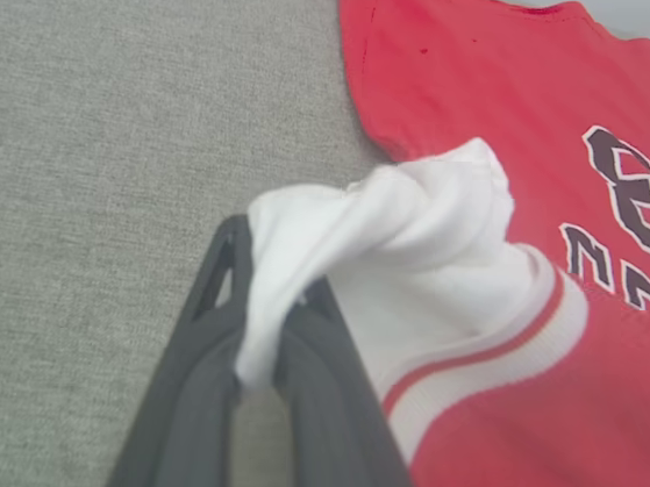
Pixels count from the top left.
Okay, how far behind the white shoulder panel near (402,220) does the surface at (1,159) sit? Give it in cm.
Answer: About 9.1 cm further away.
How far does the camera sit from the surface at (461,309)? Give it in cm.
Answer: That's 11.7 cm.
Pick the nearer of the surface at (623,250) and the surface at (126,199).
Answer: Should be the surface at (126,199).
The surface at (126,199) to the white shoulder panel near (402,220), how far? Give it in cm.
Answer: I get 13.0 cm.
